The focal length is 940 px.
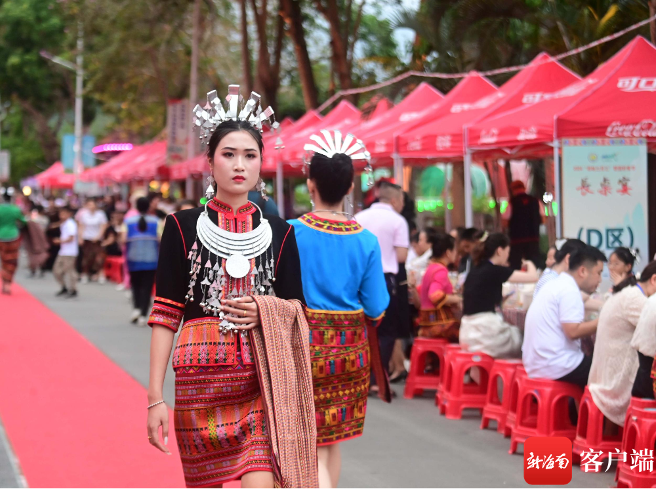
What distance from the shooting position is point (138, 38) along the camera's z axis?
26.5 metres

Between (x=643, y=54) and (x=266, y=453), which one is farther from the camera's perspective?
(x=643, y=54)

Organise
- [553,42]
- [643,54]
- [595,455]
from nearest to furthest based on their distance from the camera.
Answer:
[595,455] → [643,54] → [553,42]

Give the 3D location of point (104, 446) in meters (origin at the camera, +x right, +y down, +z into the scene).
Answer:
(-1.59, 1.43, 6.71)

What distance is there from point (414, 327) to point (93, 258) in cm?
1440

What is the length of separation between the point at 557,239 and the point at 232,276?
5097 millimetres

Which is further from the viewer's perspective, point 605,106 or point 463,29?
point 463,29

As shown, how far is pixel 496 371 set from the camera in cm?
725

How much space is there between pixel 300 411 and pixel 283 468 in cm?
22

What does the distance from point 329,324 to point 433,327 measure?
431 centimetres

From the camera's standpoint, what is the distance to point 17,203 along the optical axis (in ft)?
117

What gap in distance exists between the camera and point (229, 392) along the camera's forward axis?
11.0 ft

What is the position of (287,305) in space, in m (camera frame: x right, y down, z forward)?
(-0.15, 0.22, 3.43)

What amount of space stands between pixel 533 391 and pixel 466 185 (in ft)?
14.8

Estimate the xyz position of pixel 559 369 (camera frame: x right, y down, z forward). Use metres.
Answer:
(1.57, 0.85, 6.39)

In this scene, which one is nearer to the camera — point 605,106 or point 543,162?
point 605,106

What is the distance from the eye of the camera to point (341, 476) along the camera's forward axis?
601 cm

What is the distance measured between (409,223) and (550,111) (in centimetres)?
182

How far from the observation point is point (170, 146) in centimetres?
2355

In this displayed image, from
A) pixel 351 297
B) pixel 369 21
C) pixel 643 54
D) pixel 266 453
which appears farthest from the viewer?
pixel 369 21

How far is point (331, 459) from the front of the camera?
463 cm

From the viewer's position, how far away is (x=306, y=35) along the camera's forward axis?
2716cm

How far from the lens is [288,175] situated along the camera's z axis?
22094mm
